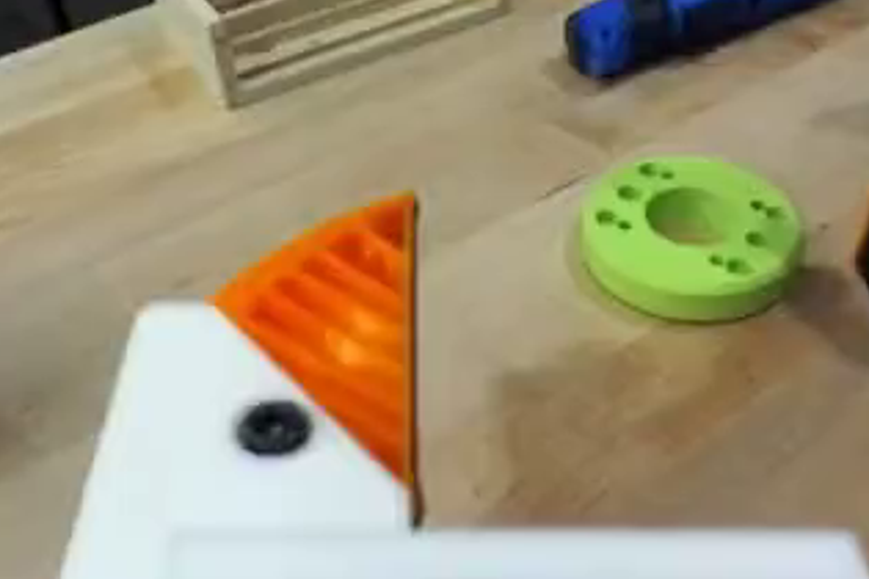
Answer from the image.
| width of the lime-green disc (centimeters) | 8.5 |
